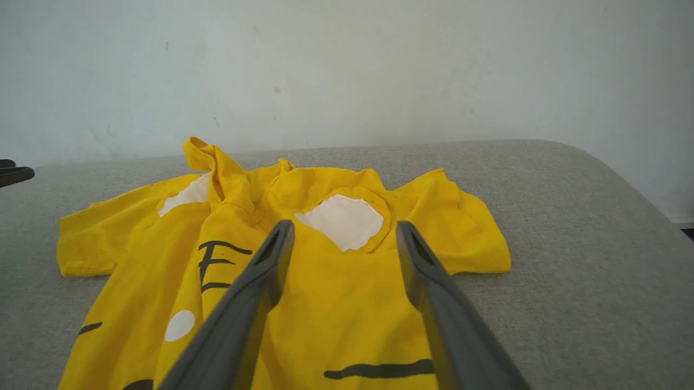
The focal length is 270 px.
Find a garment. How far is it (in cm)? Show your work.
Location: (172, 236)
Opposite edges: (58, 263), (510, 263)
Span in pixels = 510 - 58 = 452 px
Physical span ~ 34.2 cm
Depth = focal length * physical span / span in pixels = 270 * 34.2 / 452 = 20.4 cm
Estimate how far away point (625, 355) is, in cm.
14.4
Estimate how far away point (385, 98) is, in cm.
41.5
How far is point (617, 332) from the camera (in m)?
0.154
